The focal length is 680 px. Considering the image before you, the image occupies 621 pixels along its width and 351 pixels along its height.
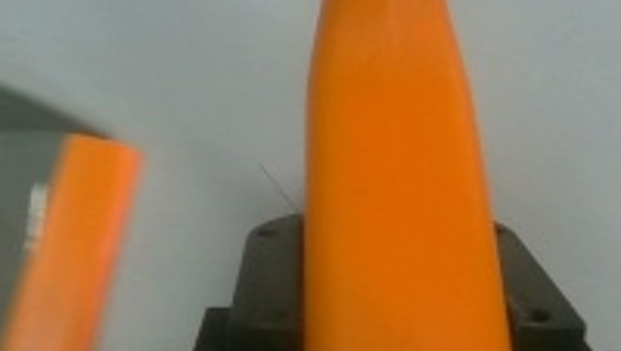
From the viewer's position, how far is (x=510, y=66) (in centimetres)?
17.6

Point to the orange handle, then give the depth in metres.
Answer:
[402,246], 0.080 metres

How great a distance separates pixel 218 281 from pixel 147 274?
0.053ft

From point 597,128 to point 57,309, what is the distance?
132mm

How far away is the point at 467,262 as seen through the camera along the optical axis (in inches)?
3.09

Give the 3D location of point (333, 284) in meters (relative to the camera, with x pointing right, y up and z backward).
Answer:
(0.003, -0.013, -0.078)

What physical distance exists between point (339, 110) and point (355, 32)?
0.013 metres

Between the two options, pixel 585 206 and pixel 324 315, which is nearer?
pixel 324 315

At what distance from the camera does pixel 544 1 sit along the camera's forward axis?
186 mm

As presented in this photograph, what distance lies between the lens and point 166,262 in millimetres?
151

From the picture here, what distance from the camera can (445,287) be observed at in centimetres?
7.7

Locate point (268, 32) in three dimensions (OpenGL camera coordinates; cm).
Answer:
(-1.1, 3.7, -18.2)

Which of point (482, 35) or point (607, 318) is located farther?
point (482, 35)

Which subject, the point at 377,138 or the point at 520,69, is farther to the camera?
the point at 520,69

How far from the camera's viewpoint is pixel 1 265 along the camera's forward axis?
0.495 ft

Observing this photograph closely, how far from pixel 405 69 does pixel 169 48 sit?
0.102m

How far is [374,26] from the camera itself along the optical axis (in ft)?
0.314

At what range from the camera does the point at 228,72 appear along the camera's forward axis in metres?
0.176
